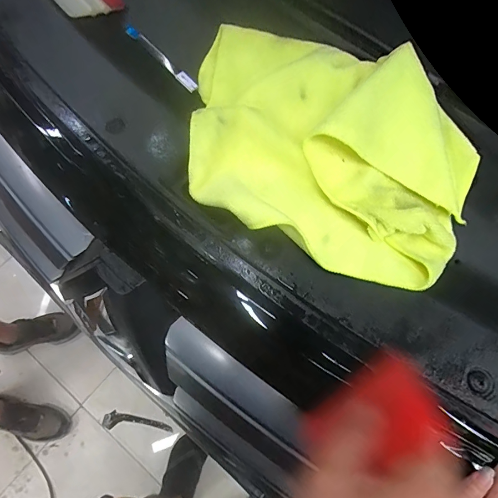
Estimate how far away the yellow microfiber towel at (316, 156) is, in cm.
34.8
